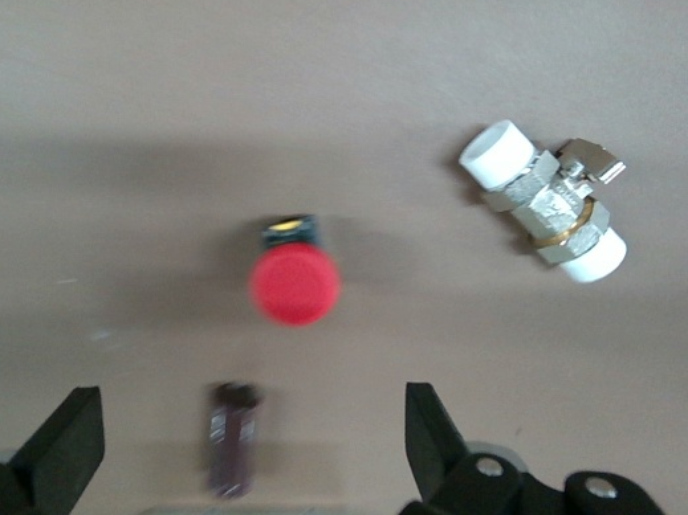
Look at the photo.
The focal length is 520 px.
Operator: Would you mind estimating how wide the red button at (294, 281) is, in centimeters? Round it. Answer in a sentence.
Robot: To grasp the red button at (294, 281), the gripper must open about 4 cm.
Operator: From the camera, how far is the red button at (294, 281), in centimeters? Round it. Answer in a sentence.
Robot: The red button at (294, 281) has a depth from the camera of 23 cm.
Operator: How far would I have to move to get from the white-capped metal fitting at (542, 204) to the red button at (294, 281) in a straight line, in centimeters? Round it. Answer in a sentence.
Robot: As the crow flies, the white-capped metal fitting at (542, 204) to the red button at (294, 281) is 13 cm.
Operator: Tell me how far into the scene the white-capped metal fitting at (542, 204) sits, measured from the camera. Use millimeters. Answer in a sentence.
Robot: Looking through the camera, the white-capped metal fitting at (542, 204) is about 259 mm away.
